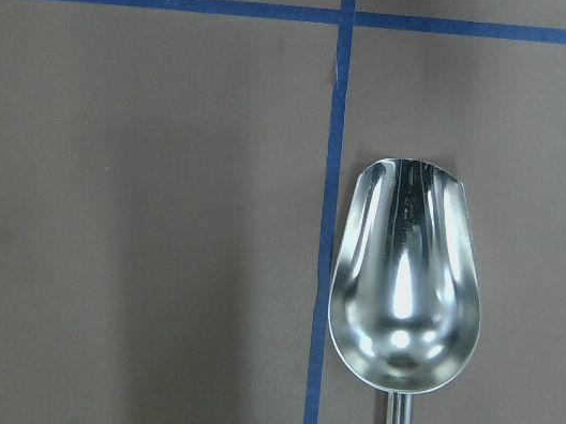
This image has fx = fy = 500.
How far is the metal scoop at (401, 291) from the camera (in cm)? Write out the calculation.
True size: about 10.0 cm
Edge pixels: (330, 291), (478, 291)
Size in pixels = 478 - 330 = 148 px
Distance = focal length * true size / size in pixels = 500 * 10.0 / 148 = 33.8 cm
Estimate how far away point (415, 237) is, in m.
0.332
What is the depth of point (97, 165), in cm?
34.4
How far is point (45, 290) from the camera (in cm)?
34.8
